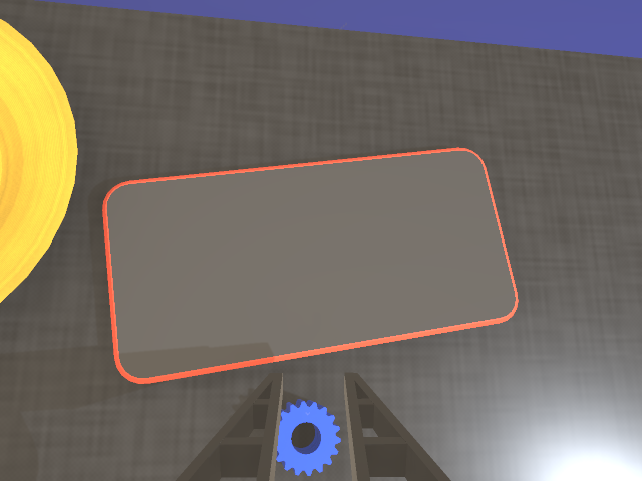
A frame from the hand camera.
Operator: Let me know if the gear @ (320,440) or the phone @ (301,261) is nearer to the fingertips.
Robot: Closest is the gear.
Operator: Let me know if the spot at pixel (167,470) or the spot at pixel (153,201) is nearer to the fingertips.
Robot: Closest is the spot at pixel (167,470).
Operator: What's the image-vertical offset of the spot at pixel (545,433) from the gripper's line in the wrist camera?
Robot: The spot at pixel (545,433) is 4.2 centimeters down.
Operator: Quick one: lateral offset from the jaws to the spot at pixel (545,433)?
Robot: 9.4 centimeters right to line up with the spot at pixel (545,433).
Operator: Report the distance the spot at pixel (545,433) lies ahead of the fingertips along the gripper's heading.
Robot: About 3.0 centimeters along the axis.
